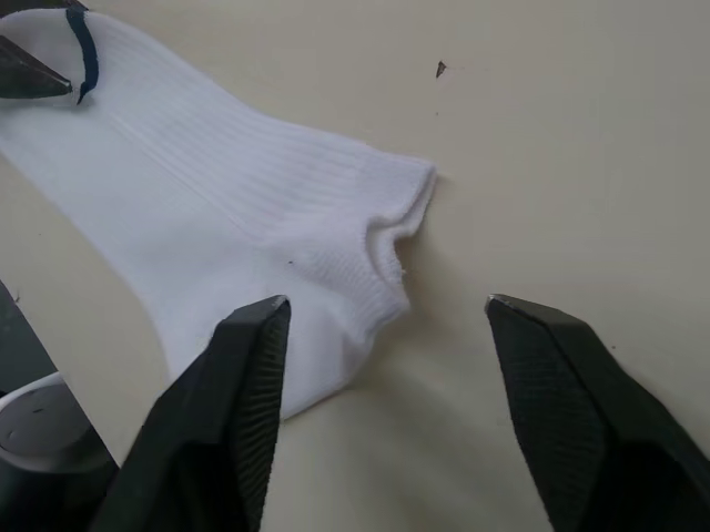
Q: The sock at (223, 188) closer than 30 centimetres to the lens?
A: yep
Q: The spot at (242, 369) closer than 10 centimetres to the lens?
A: yep
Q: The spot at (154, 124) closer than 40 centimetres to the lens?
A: yep
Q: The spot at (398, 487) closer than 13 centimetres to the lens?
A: yep
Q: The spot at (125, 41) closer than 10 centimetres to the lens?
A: nope
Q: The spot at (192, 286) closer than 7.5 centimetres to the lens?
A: nope
